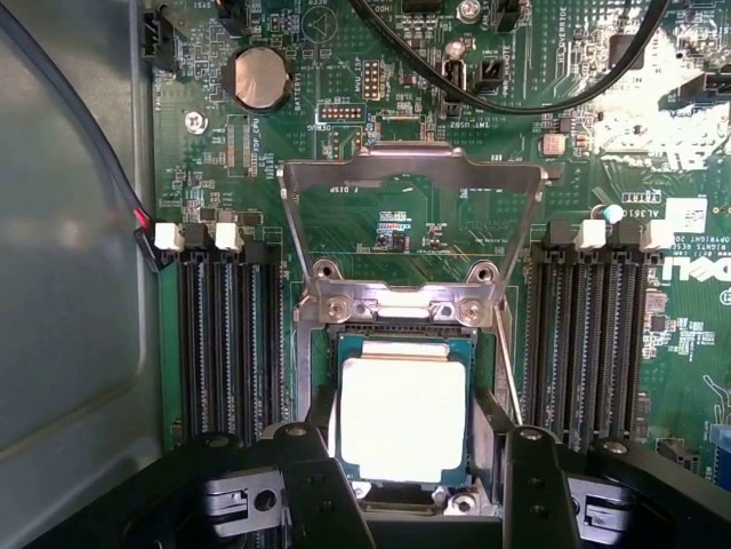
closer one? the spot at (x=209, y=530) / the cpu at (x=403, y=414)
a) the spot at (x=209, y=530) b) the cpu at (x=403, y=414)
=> a)
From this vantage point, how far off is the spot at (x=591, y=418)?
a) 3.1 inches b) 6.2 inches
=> b)
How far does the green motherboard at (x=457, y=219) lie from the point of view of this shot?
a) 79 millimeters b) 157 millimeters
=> b)
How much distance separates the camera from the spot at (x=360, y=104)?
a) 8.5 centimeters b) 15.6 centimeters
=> b)
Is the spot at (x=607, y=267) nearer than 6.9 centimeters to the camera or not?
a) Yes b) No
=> b)
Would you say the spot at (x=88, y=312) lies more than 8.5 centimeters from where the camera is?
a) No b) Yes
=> b)
